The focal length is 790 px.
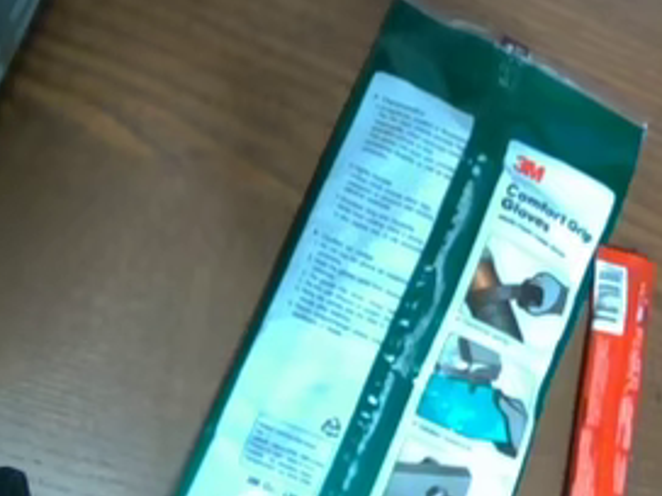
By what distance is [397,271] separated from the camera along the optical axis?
0.342 meters

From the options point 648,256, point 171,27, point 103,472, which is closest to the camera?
point 103,472

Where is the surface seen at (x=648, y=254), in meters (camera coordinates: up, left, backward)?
(-0.003, -0.154, -0.381)

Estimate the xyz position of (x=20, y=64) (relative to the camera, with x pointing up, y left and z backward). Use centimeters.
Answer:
(7.8, 13.1, -33.4)

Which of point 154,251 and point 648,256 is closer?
point 154,251

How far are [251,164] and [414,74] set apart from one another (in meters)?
0.086

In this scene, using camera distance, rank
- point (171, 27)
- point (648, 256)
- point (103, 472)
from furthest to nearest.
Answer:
point (648, 256)
point (171, 27)
point (103, 472)

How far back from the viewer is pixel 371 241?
0.343m

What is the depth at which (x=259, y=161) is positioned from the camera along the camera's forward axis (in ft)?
1.145

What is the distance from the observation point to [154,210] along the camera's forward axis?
0.338 m

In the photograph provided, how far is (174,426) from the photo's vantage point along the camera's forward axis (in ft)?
1.083

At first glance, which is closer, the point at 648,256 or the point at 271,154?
the point at 271,154

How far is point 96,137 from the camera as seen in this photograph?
13.26 inches

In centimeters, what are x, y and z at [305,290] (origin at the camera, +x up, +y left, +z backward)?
(-1.8, 1.1, -33.7)

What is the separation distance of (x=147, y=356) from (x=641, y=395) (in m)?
0.228

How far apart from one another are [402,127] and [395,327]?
0.089 meters

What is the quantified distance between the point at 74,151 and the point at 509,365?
0.685 feet

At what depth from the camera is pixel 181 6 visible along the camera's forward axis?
351mm

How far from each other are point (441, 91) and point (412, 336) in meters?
0.113

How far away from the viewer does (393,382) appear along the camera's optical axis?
1.104 ft

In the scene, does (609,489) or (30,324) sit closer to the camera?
(30,324)

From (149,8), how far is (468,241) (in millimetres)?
174

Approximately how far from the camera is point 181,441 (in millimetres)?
330
